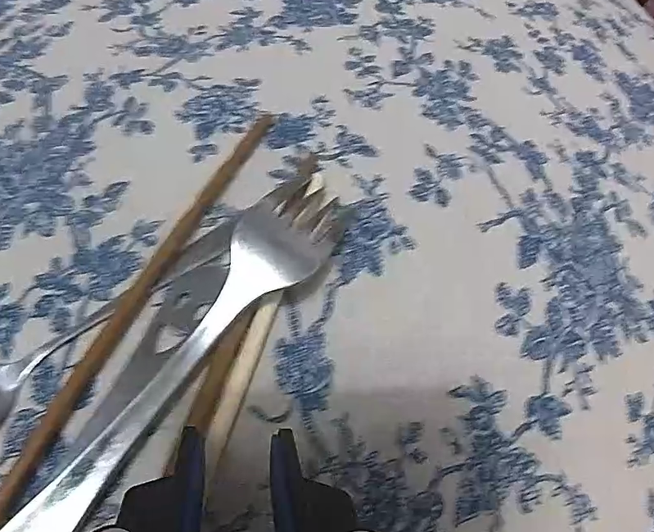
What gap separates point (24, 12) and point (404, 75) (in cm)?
24.4

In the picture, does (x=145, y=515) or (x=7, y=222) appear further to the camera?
(x=7, y=222)

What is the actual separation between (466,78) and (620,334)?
152 millimetres

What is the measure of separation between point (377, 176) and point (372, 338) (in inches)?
2.78

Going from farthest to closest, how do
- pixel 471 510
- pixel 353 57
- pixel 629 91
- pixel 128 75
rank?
1. pixel 629 91
2. pixel 353 57
3. pixel 128 75
4. pixel 471 510

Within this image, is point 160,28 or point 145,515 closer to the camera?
point 145,515

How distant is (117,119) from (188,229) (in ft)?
0.242

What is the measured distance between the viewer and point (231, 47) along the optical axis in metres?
0.239

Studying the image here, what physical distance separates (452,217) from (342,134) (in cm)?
5.7

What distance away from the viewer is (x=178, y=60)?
230mm

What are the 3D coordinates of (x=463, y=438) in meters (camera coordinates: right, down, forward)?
(0.042, 0.049, 0.139)

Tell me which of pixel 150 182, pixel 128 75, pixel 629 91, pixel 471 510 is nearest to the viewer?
pixel 471 510

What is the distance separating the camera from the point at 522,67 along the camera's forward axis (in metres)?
0.272

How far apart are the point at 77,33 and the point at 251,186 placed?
0.164 meters

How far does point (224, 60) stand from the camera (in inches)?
9.12

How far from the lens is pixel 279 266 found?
6.26 inches

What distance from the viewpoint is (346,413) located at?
13.9 centimetres

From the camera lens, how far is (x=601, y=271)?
187mm

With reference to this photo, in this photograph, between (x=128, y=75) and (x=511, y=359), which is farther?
(x=128, y=75)

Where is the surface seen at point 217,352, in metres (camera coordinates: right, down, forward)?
(-0.032, 0.025, 0.143)

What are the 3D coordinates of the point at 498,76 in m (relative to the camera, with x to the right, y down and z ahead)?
(0.099, -0.107, 0.259)

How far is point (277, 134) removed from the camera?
20.2 cm

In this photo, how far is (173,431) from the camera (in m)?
0.128
